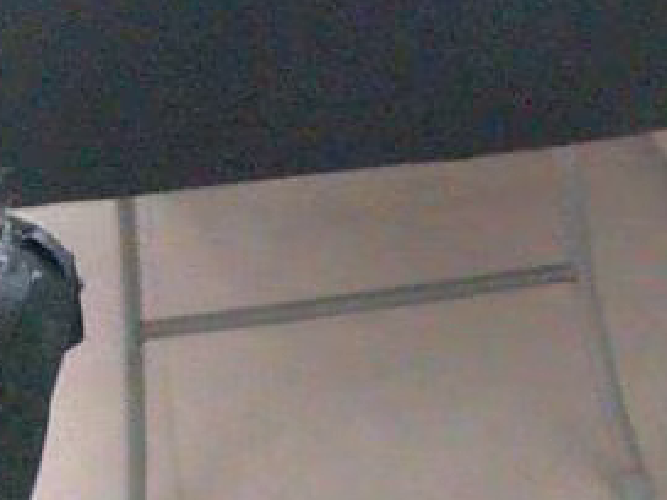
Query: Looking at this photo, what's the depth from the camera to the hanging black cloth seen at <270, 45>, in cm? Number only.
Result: 25.7
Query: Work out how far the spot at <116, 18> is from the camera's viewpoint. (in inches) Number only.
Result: 9.9
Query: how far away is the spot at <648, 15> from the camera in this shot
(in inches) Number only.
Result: 10.1
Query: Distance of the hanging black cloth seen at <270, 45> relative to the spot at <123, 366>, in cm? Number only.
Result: 69.6
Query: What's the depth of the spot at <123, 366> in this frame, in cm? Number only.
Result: 91.2
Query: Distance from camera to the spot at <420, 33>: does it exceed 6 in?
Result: yes
